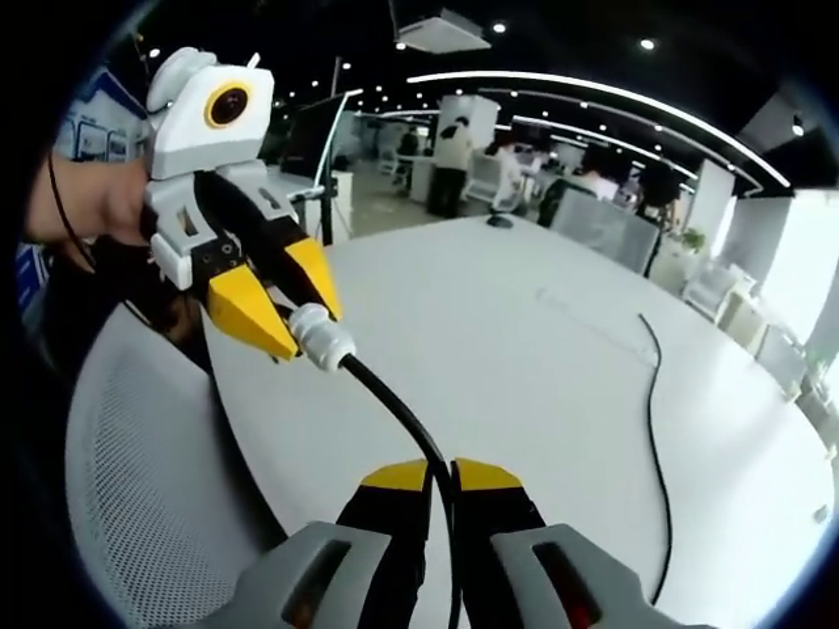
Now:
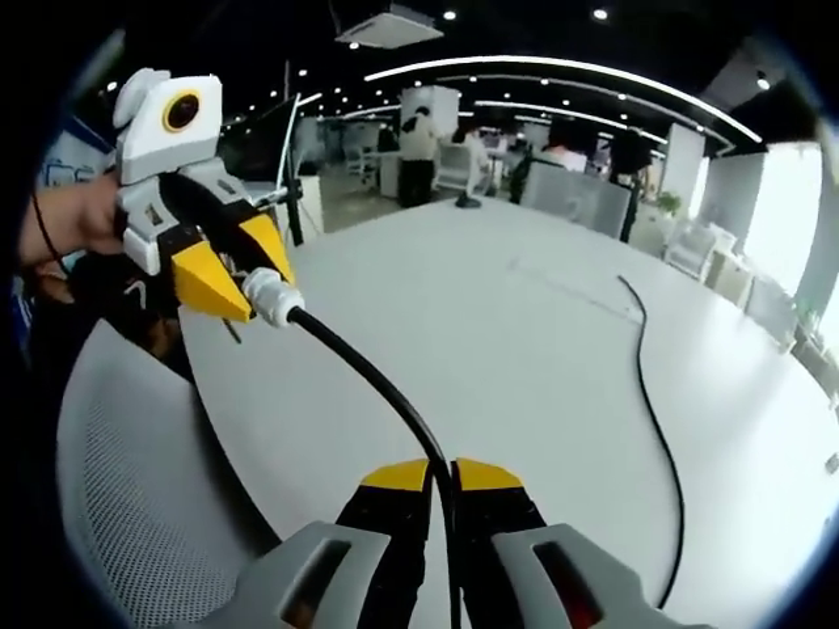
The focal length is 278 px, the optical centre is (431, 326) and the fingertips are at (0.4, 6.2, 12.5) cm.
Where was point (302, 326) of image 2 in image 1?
[349, 370]
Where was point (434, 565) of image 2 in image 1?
[434, 566]
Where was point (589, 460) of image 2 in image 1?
[591, 493]
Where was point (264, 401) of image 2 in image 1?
[286, 406]
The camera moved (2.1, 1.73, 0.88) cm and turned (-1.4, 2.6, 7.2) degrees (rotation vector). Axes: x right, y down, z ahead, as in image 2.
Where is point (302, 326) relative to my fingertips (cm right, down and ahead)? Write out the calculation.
Same point in image 1: (349, 370)
Lens distortion: too large to triangulate
Estimated depth ≈ 10.6 cm
Right of the camera ≈ -5.3 cm
Down from the camera ≈ 0.0 cm
From the fingertips = (right, down, depth) - fingertips = (-5.3, 0.0, 10.6) - (0.4, 6.2, 12.5) = (-5.7, -6.2, -1.9) cm
Between the fingers? no
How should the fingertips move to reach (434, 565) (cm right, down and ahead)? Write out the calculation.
Same point in image 1: (434, 566)
Lens distortion: too large to triangulate
Estimated depth ≈ 15.5 cm
Right of the camera ≈ 0.2 cm
Down from the camera ≈ 18.3 cm
From the fingertips = (right, down, depth) - fingertips = (0.2, 18.3, 15.5) - (0.4, 6.2, 12.5) = (-0.2, 12.1, 3.0) cm
Between the fingers? no
